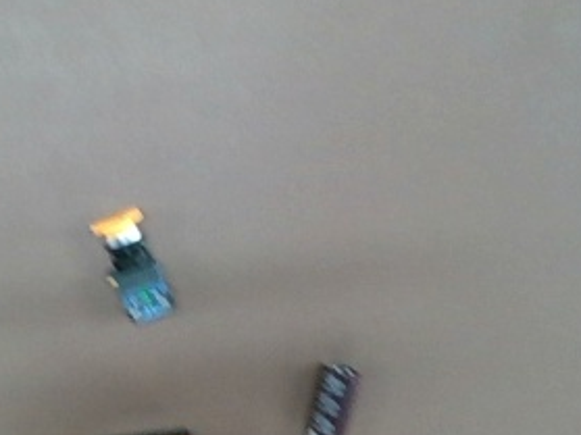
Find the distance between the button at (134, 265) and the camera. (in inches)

about 23.1 inches

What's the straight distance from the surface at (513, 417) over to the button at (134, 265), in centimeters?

about 33.3 centimeters

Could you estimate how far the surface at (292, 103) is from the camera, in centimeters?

about 61.8 centimeters

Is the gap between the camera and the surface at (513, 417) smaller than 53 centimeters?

no

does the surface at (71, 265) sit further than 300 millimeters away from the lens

yes

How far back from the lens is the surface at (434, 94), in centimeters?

about 63.9 centimeters

